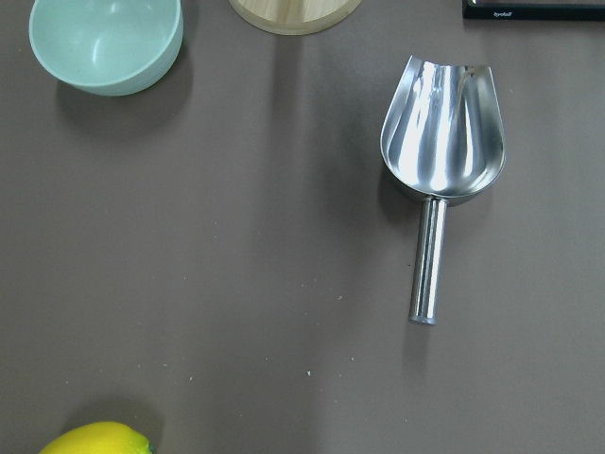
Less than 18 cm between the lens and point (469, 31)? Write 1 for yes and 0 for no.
0
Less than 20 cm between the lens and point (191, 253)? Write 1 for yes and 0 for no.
0
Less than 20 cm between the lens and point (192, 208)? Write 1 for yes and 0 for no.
0
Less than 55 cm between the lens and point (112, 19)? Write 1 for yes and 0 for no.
1
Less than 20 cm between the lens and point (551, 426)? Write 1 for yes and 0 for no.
0
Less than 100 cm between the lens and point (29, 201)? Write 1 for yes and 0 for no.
1
